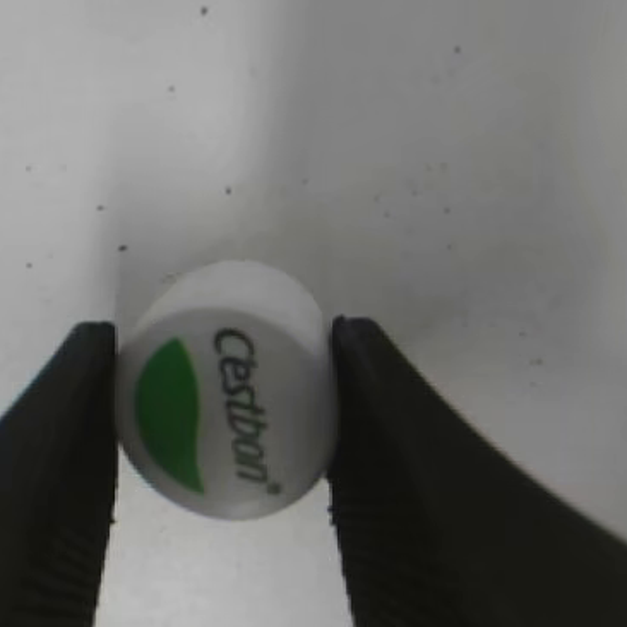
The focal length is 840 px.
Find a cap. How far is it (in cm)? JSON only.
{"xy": [228, 415], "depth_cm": 10.8}
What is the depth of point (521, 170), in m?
0.121
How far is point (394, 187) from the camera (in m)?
0.123
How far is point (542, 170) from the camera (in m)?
0.121
